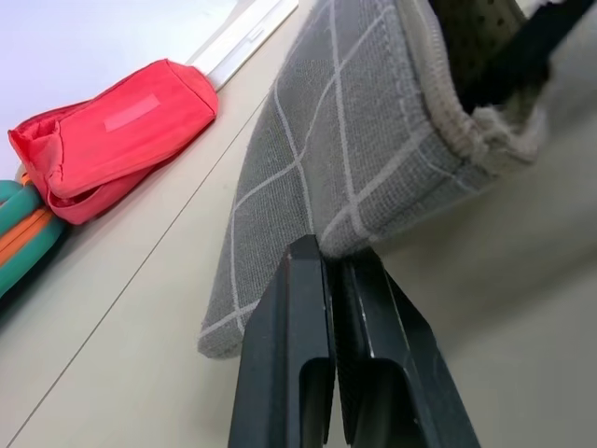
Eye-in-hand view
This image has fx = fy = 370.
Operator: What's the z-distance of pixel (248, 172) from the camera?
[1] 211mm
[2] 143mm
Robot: 2
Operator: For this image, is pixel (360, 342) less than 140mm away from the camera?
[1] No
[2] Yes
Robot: 2
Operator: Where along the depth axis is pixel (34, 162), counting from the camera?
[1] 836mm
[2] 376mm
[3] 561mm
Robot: 2
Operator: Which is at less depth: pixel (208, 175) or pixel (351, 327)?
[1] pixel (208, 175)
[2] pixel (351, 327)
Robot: 2
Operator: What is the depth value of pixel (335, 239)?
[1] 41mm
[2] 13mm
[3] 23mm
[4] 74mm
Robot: 4
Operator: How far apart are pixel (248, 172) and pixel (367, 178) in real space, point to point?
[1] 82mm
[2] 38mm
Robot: 1
